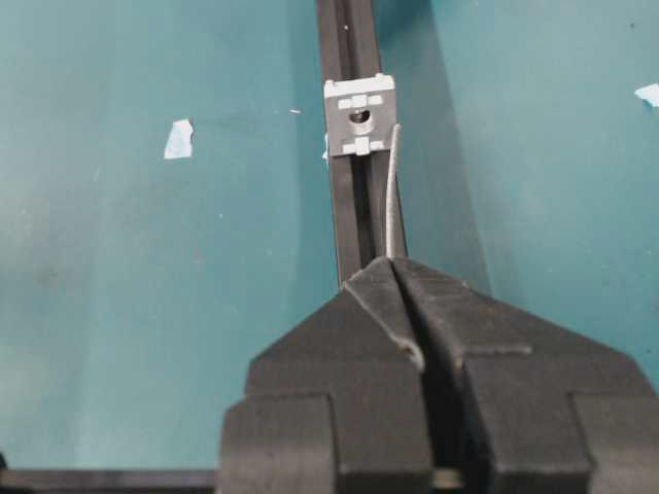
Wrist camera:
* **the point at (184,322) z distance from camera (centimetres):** 22
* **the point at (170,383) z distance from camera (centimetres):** 21
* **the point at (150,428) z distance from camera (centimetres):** 21
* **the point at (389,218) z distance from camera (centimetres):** 19
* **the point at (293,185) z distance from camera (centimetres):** 24
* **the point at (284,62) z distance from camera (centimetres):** 27
